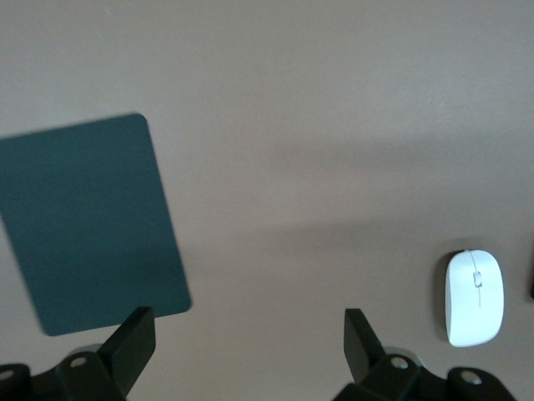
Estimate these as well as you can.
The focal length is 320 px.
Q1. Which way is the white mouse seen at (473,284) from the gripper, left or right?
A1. right

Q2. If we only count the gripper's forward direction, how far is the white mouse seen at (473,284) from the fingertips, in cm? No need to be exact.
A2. 17 cm

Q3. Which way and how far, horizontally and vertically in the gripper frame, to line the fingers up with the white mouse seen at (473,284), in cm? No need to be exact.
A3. right 22 cm / down 4 cm

